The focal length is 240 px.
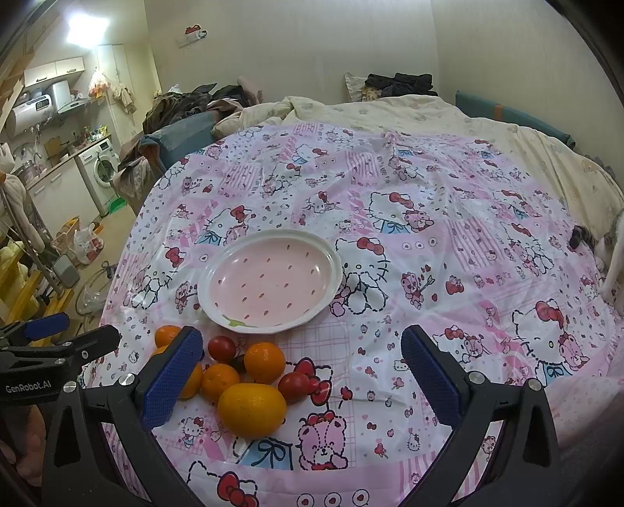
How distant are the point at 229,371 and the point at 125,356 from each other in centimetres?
16.5

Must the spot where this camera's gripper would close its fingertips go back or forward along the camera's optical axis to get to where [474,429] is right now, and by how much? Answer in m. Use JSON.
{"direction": "back", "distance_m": 0.091}

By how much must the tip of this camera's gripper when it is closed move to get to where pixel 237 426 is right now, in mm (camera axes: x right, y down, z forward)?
(-55, 103, 32)

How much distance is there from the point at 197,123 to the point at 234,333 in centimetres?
73.8

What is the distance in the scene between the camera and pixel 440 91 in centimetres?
113.8

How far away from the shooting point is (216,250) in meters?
0.392

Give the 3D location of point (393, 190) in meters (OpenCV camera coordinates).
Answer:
(0.187, -0.143, 0.459)

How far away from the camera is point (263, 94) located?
1300mm

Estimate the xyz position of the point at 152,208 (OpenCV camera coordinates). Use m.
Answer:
(-0.357, -0.121, 0.484)

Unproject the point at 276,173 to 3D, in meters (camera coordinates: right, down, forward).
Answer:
(-0.065, -0.213, 0.569)

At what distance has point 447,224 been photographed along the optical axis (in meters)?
0.343

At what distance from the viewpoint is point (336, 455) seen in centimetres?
15.2

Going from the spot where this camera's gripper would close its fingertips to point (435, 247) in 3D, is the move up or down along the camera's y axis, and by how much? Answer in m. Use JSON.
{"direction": "up", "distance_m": 0.055}

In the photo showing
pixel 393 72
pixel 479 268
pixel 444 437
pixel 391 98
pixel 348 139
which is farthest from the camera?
pixel 393 72

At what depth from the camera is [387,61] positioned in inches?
45.57

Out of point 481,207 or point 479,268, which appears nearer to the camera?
point 479,268

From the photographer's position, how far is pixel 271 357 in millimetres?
226

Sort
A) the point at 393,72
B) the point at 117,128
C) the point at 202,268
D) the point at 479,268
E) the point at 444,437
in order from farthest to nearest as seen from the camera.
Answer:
the point at 117,128
the point at 393,72
the point at 202,268
the point at 479,268
the point at 444,437

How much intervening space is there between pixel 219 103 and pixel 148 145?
0.525 meters

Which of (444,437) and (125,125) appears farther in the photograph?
(125,125)

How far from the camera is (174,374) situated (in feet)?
0.256

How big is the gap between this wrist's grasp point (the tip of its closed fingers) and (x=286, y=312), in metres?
0.174

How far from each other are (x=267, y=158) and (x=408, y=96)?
3.292ft

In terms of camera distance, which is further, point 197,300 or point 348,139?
point 348,139

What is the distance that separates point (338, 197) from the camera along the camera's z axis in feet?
1.570

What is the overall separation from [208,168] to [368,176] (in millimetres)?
413

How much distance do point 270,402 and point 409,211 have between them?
379 millimetres
